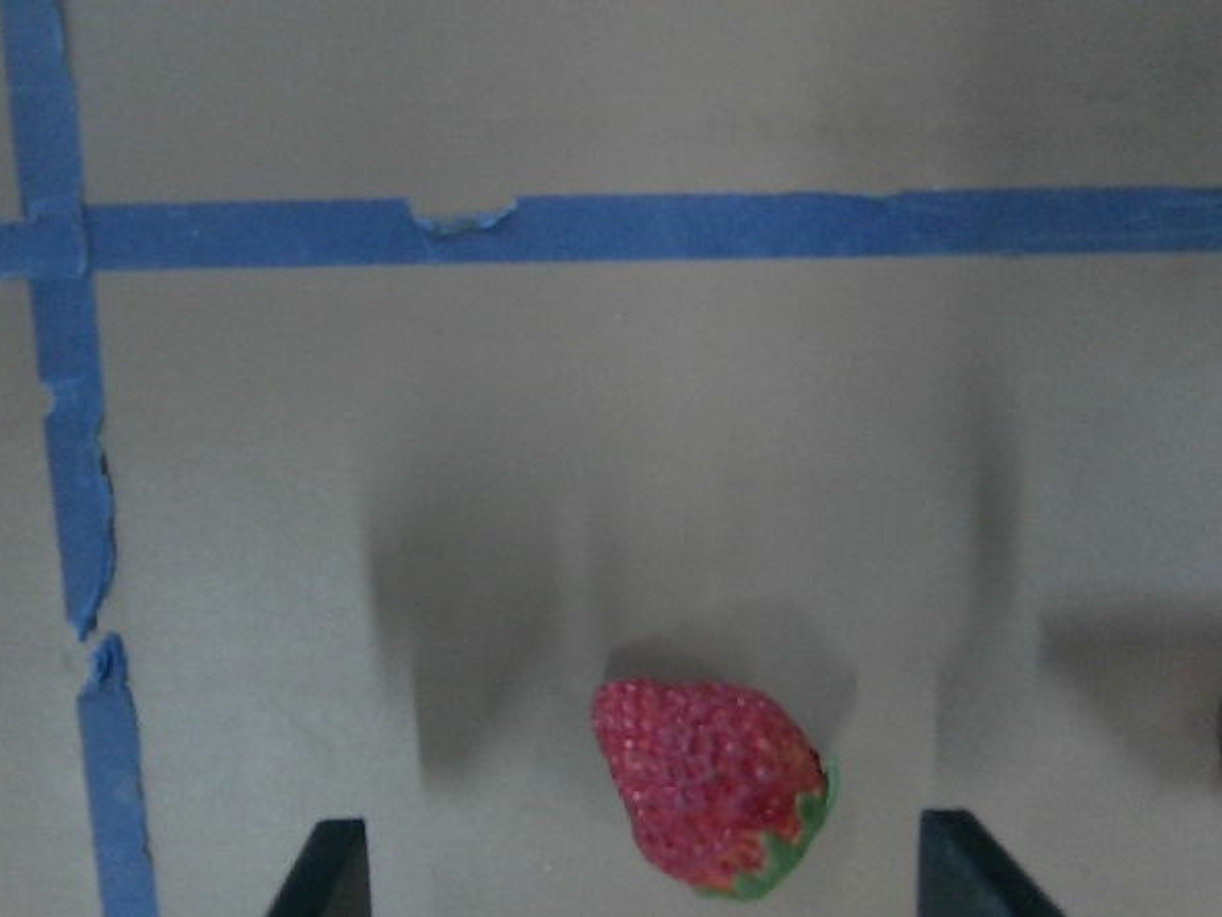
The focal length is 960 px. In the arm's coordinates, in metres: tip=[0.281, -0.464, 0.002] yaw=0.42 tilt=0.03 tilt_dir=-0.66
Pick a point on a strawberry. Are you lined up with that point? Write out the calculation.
Strawberry: pixel (724, 788)
Going straight down, the gripper lands at: (635, 824)
Error right in the image ≈ 0.011 m
Error up in the image ≈ 0.018 m
Image right, in the arm's axes = (cos(yaw), sin(yaw)) = (cos(0.42), sin(0.42)) = (0.913, 0.408)
Image up, in the arm's axes = (-sin(yaw), cos(yaw)) = (-0.408, 0.913)
Move = error right · image right + error up · image up = 0.011 · (0.913, 0.408) + 0.018 · (-0.408, 0.913) = (0.003, 0.021) m
Target = tip + move = (0.281, -0.464) + (0.003, 0.021) = (0.284, -0.443) m
Length of the move = √(0.003² + 0.021²) = 0.021 m
Lined up (within 0.02 m)? 0.021 ≥ 0.02, so no
